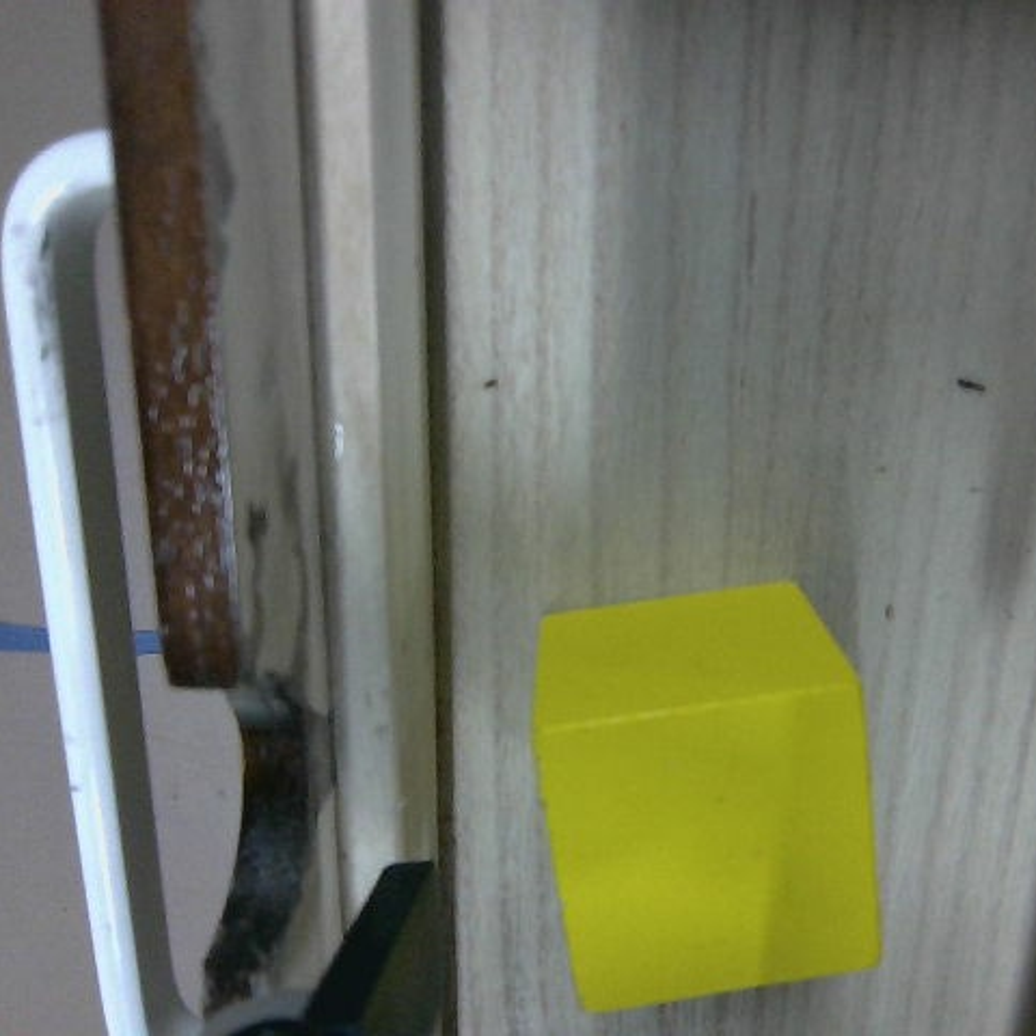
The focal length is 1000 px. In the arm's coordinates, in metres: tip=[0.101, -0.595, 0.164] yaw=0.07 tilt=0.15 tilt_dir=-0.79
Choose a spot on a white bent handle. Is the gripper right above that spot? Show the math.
White bent handle: at (61, 195)
Spot straight below the gripper: (737, 880)
Offset right in the image ≈ -0.091 m
Offset up in the image ≈ 0.108 m
Image right, in the arm's axes = (cos(yaw), sin(yaw)) = (cos(0.07), sin(0.07)) = (0.998, 0.070)
Image up, in the arm's axes = (-sin(yaw), cos(yaw)) = (-0.070, 0.998)
Move = offset right · image right + offset up · image up = -0.091 · (0.998, 0.070) + 0.108 · (-0.070, 0.998) = (-0.098, 0.101) m
New position = tip + move = (0.101, -0.595) + (-0.098, 0.101) = (0.003, -0.494) m
Length of the move = √((-0.098)² + 0.101²) = 0.141 m
Lined up (within 0.02 m)? 0.141 ≥ 0.02, so no
